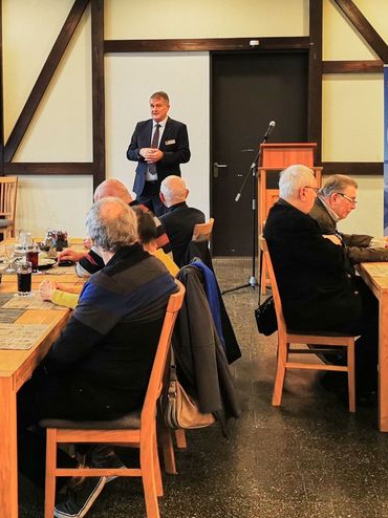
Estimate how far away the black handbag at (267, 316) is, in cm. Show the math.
Edge pixels: (264, 300), (270, 335)
True size ≈ 19.4 cm
Size in the image = sqrt((270 - 264)^2 + (335 - 300)^2) = 36 px
Focal length ≈ 790 px
Distance = focal length * true size / size in the image = 790 * 19.4 / 36 = 425.7 cm
